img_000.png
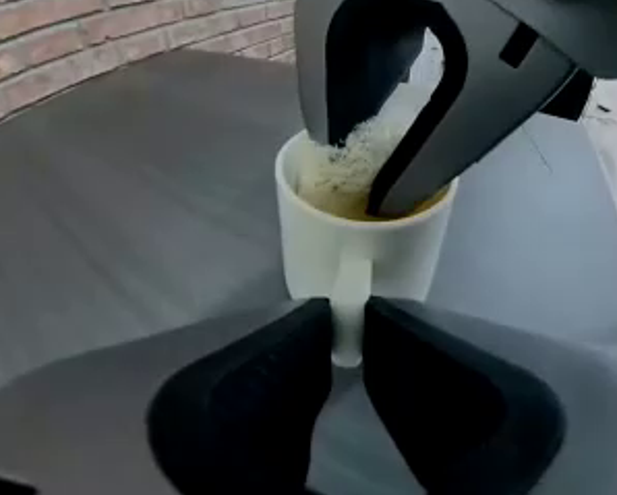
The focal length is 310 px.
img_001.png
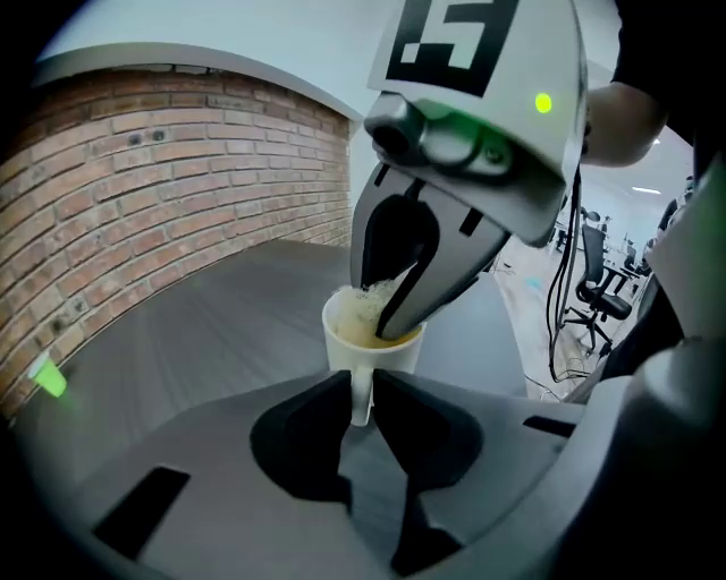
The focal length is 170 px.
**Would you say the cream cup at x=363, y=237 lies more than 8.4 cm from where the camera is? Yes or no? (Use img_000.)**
Yes

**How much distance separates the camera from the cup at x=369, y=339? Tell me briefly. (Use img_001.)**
That's 13.1 cm.

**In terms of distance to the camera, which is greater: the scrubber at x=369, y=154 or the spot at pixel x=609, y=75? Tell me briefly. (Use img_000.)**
The scrubber at x=369, y=154 is the farther one.

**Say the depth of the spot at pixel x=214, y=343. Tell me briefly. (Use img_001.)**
I'd estimate 21.6 cm.

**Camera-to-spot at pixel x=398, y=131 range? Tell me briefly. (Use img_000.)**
About 14.0 cm from the camera.

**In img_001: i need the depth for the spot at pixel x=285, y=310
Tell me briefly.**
Roughly 29.3 cm.

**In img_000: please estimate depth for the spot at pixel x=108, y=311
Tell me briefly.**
20.3 cm or so.

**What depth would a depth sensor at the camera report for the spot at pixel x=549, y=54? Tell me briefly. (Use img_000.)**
7.4 cm from the camera.

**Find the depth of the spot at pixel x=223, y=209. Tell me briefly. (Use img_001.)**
I'd say 49.8 cm.

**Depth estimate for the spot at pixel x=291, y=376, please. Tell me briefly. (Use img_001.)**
The camera is 18.4 cm from the spot at pixel x=291, y=376.

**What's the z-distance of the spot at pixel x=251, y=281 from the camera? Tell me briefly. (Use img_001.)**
The spot at pixel x=251, y=281 sits about 39.2 cm away.

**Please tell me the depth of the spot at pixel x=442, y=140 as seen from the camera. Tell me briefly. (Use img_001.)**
I'd estimate 7.2 cm.

